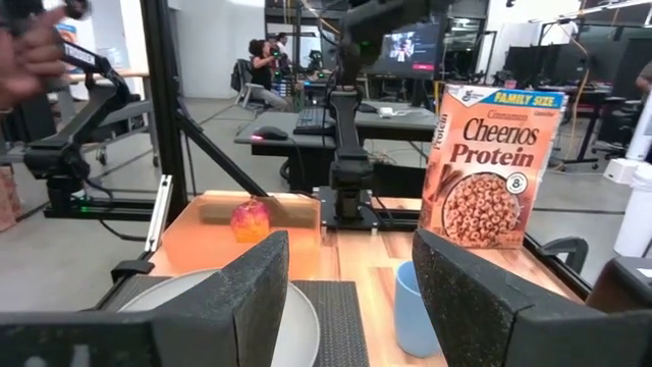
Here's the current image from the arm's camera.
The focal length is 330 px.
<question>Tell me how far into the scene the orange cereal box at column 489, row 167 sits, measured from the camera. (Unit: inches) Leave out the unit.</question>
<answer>24.2</answer>
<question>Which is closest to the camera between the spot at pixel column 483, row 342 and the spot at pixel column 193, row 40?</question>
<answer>spot at pixel column 483, row 342</answer>
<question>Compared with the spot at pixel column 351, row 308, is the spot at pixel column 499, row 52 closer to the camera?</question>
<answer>no</answer>
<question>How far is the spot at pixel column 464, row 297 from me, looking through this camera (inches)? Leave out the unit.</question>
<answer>2.9</answer>
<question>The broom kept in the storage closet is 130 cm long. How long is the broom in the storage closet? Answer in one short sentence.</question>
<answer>The broom is 130 cm long.</answer>
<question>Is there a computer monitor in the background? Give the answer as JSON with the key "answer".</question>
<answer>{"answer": "yes"}</answer>
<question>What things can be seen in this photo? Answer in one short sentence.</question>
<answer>There is a cereal box, a blue cup, a white plate, a red and yellow fruit, an orange tray, a keyboard and a computer mouse.</answer>
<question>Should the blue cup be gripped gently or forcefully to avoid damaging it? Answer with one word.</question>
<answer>Gently</answer>
